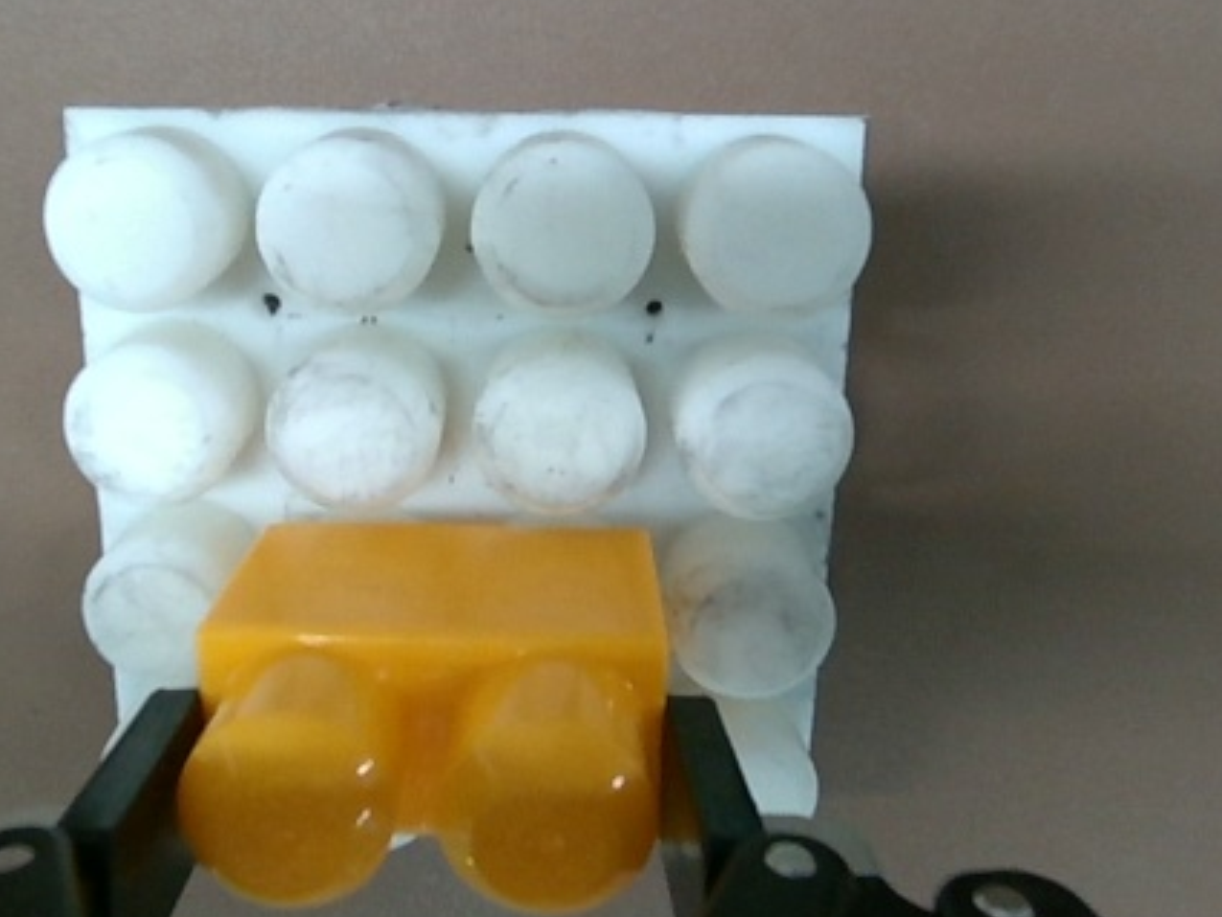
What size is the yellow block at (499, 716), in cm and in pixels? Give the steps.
Actual size ≈ 5.8 cm
Opposite edges: (210, 710), (658, 720)
Apparent size = √((658 - 210)² + (720 - 710)²) = 448 px
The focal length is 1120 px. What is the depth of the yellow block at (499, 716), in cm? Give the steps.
Depth = focal length × actual size / apparent size = 1120 × 5.8 / 448 = 14.5 cm
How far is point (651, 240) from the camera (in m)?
0.171
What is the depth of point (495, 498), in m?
0.188
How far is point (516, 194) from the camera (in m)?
0.170
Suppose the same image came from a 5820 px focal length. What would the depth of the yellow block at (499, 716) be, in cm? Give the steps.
Depth = focal length × actual size / apparent size = 5820 × 5.8 / 448 = 75.3 cm
